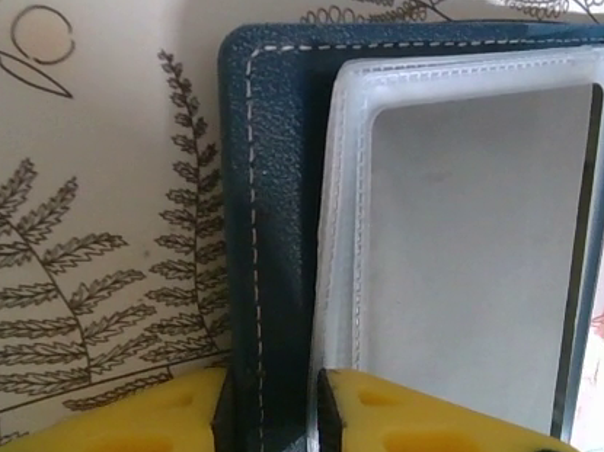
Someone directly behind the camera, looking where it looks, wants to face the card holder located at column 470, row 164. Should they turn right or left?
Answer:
right
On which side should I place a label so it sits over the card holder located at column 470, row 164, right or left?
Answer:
right
